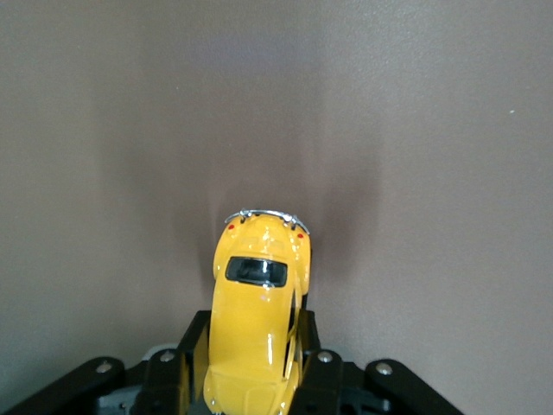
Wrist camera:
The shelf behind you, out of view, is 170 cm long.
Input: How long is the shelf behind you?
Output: 170 cm long
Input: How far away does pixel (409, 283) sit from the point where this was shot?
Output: It's 0.167 meters away.
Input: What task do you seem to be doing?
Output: Gripping a toy car
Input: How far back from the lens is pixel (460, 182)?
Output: Close to 0.158 meters.
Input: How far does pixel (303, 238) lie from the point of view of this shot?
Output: 0.155 meters, roughly.
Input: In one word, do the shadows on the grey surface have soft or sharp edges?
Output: Soft
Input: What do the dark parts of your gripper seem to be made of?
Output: They seem to be made of black plastic.
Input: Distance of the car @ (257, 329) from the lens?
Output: Its depth is about 0.140 meters.
